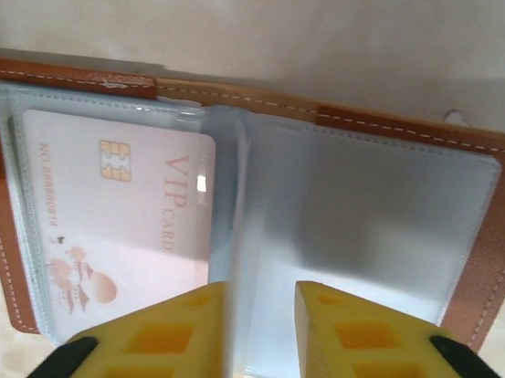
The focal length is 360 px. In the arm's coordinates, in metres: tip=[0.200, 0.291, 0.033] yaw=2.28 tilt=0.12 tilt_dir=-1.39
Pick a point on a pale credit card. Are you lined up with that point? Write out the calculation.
Pale credit card: at (122, 191)
Where the gripper would land: (268, 270)
Offset right in the picture: about -0.040 m
Offset up in the picture: about 0.024 m
Picture right, in the arm's axes = (cos(yaw), sin(yaw)) = (cos(2.28), sin(2.28)) = (-0.651, 0.759)
Picture up, in the arm's axes = (-sin(yaw), cos(yaw)) = (-0.759, -0.651)
Move = offset right * picture right + offset up * picture up = -0.040 * (-0.651, 0.759) + 0.024 * (-0.759, -0.651) = (0.008, -0.046) m
New position = tip + move = (0.200, 0.291) + (0.008, -0.046) = (0.208, 0.245) m
Length of the move = sqrt(0.008^2 + (-0.046)^2) = 0.047 m
Lined up (within 0.02 m)? 0.047 >= 0.02, so no
